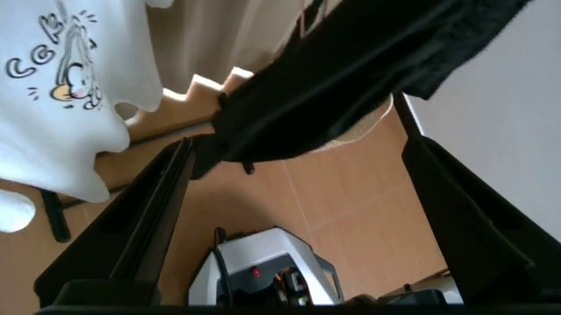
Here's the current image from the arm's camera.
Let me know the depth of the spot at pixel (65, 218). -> Its depth is about 1050 millimetres.
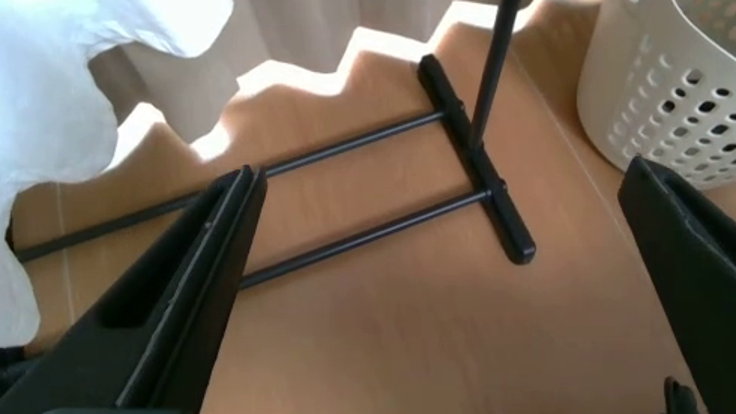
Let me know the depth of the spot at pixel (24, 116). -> Its depth is about 403 millimetres.
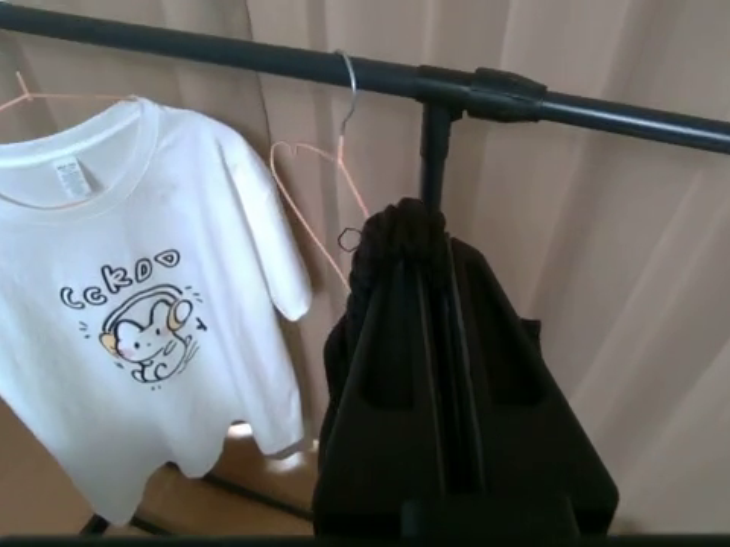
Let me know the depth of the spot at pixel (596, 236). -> Its depth is about 672 millimetres.
